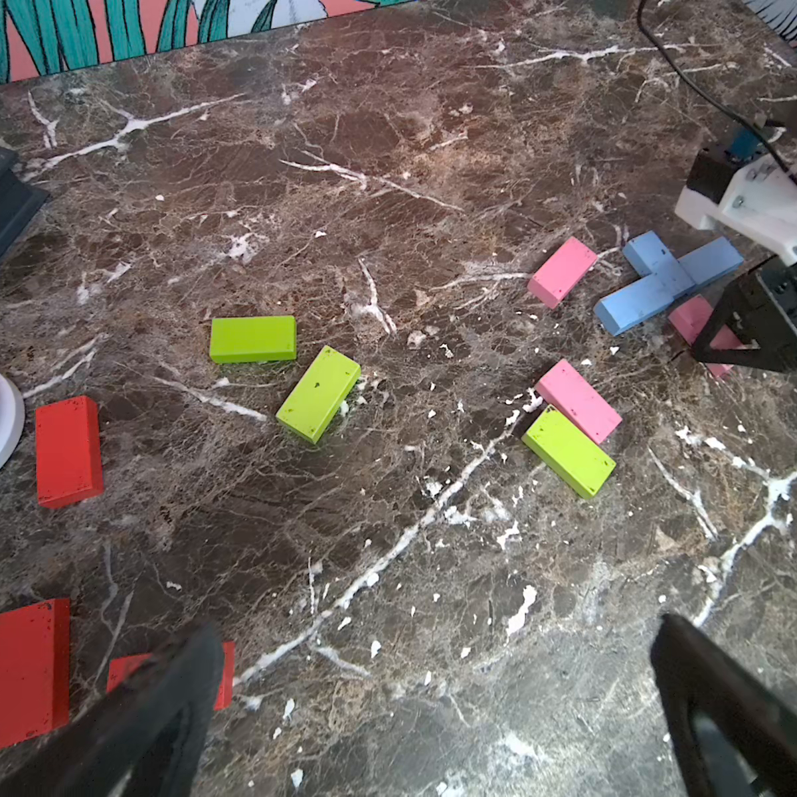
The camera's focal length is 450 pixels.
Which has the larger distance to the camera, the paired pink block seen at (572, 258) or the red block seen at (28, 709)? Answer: That would be the paired pink block.
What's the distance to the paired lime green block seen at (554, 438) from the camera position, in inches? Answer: About 12.4 inches.
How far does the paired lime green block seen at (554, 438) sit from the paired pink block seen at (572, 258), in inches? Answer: It's about 6.1 inches.
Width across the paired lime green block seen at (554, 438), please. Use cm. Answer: Best guess: 3.4 centimeters.
